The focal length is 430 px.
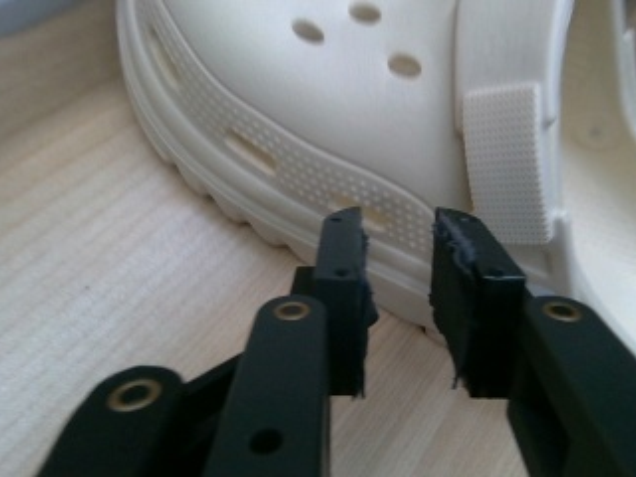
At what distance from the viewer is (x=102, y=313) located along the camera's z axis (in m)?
0.14

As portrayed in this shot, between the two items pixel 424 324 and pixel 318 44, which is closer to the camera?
pixel 318 44

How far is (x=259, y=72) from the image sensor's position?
12.6cm

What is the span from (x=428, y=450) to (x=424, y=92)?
0.12 meters

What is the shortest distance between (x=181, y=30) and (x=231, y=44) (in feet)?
0.05

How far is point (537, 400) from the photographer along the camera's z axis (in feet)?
0.22

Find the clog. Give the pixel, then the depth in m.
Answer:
(380, 130), 0.125 m

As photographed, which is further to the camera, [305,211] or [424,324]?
[424,324]

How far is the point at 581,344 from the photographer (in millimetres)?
59

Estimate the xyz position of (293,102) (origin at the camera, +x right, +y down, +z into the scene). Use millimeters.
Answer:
(-7, -39, 125)

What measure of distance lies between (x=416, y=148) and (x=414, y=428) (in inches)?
3.75

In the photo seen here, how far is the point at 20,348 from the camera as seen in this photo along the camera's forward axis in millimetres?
129

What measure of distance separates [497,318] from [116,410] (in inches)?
2.34

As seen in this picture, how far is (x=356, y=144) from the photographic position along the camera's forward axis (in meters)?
0.13

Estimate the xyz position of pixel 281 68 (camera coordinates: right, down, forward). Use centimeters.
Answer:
(-1.0, -4.9, 12.4)

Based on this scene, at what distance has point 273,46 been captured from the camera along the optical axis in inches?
4.94

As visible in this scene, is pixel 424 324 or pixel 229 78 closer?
pixel 229 78

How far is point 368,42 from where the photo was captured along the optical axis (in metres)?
0.13
